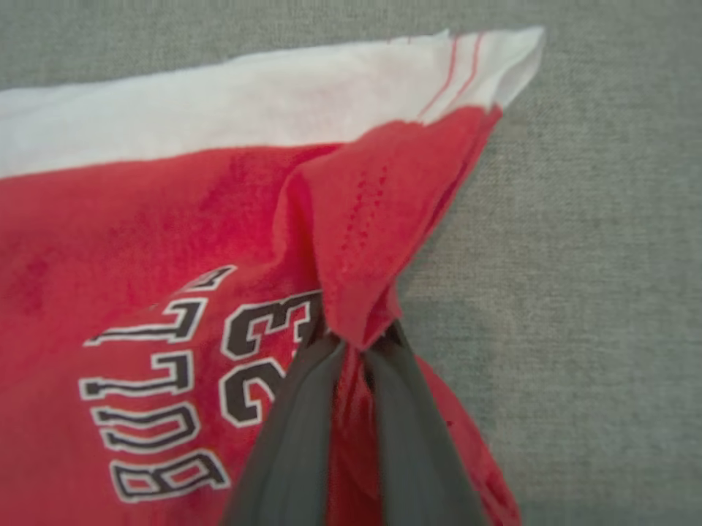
What distance is the spot at pixel x=624, y=367 from the camera at?
(A) 4.8 centimetres
(B) 1.3 centimetres
(C) 2.5 centimetres
(D) 9.5 centimetres
Answer: D
Distance from the spot at pixel x=152, y=494 to the spot at pixel x=624, y=367?
(A) 64.0 centimetres
(B) 12.3 centimetres
(C) 21.3 centimetres
(D) 36.9 centimetres
Answer: B
I want to know how far the spot at pixel x=673, y=432 is from the spot at pixel x=694, y=160.
(A) 20.7 centimetres
(B) 12.5 centimetres
(C) 7.6 centimetres
(D) 4.6 centimetres
Answer: C
In this picture, how far from the camera is the spot at pixel x=687, y=32?
(A) 6.7 centimetres
(B) 31.1 centimetres
(C) 11.1 centimetres
(D) 18.6 centimetres
Answer: C
Estimate how far from the lens the spot at pixel x=152, y=494 is.
(A) 5.7 centimetres
(B) 8.4 centimetres
(C) 18.1 centimetres
(D) 12.3 centimetres
Answer: B
Estimate how far from the lens the spot at pixel x=449, y=308 is.
(A) 6.0 centimetres
(B) 9.8 centimetres
Answer: B
what depth is the spot at pixel x=662, y=94 at
(A) 10.7 centimetres
(B) 5.4 centimetres
(C) 21.3 centimetres
Answer: A
How far back from the lens is the spot at pixel x=673, y=432?
(A) 9.2 centimetres
(B) 2.1 centimetres
(C) 3.5 centimetres
(D) 5.6 centimetres
Answer: A
